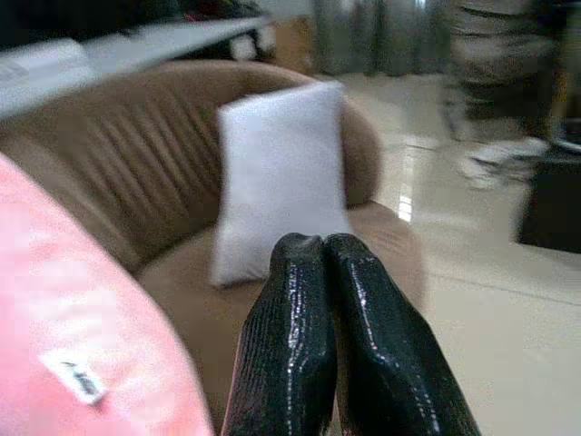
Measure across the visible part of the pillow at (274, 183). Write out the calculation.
Real span ≈ 23.1 cm
Edge pixels: (224, 186), (342, 179)
Apparent span = √((342 − 224)² + (186 − 179)²) = 118 px
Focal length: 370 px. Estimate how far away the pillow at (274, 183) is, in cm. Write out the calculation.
Depth = focal length × real span / apparent span = 370 × 23.1 / 118 = 72.4 cm
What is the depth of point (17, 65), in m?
1.049
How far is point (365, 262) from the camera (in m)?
0.077
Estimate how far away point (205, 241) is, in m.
0.854
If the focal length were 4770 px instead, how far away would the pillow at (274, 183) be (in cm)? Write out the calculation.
Depth = focal length × real span / apparent span = 4770 × 23.1 / 118 = 933.8 cm
